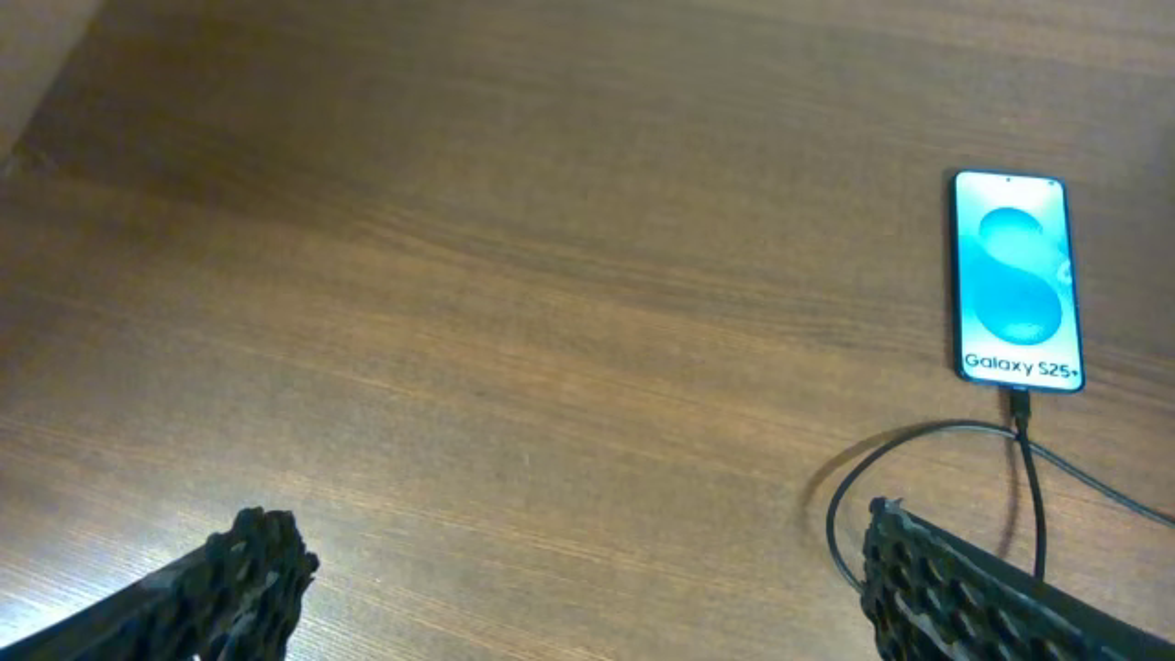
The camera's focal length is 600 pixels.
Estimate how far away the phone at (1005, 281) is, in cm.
39.3
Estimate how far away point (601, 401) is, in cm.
39.5
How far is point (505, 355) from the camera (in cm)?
40.7
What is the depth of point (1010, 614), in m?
0.068
